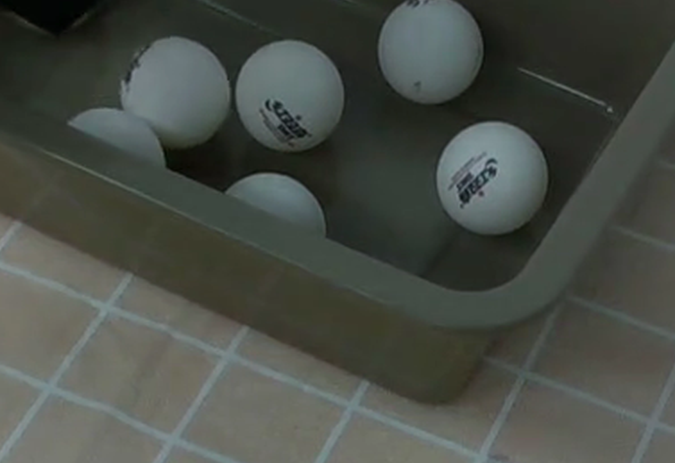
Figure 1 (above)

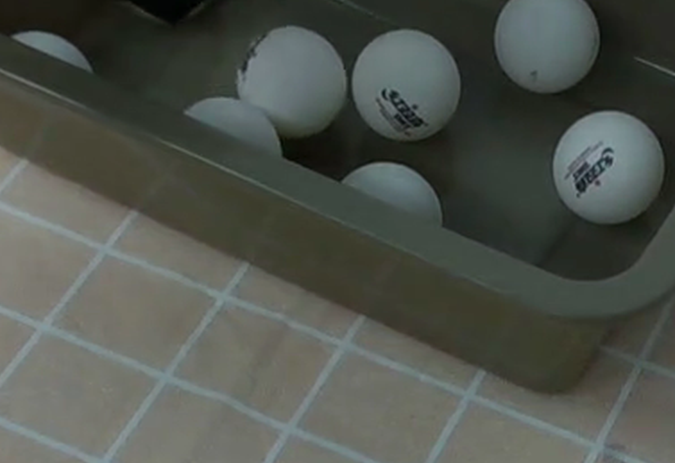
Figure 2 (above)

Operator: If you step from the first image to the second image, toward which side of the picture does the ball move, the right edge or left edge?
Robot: right edge
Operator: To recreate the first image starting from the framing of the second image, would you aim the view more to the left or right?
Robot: right
